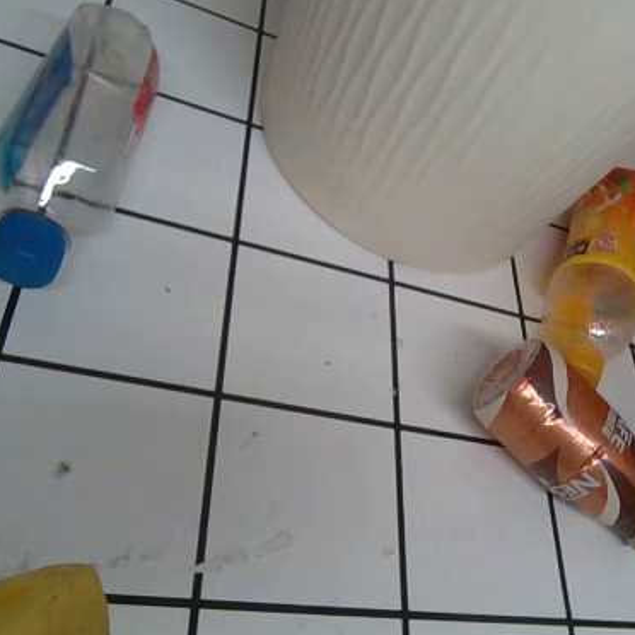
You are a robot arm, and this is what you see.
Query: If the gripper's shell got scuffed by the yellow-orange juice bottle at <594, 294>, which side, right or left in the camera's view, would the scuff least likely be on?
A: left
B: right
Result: A
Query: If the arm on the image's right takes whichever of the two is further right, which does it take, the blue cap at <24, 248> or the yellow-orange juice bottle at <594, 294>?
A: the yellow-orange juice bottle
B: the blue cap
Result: A
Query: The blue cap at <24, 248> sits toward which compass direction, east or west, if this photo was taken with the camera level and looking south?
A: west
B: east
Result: B
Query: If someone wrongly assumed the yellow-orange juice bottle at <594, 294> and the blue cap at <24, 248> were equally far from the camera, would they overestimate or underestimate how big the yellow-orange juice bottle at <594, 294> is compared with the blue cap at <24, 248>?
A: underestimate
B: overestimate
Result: A
